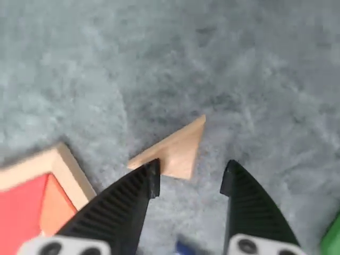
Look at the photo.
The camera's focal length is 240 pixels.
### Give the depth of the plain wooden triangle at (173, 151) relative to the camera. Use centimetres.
approx. 12.1 centimetres

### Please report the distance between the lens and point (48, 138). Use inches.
approx. 5.0 inches

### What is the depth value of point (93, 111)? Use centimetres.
approx. 12.0 centimetres

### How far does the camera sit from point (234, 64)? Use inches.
approx. 4.1 inches

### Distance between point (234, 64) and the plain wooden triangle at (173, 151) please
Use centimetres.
approx. 5.0 centimetres

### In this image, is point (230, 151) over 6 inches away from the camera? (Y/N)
N

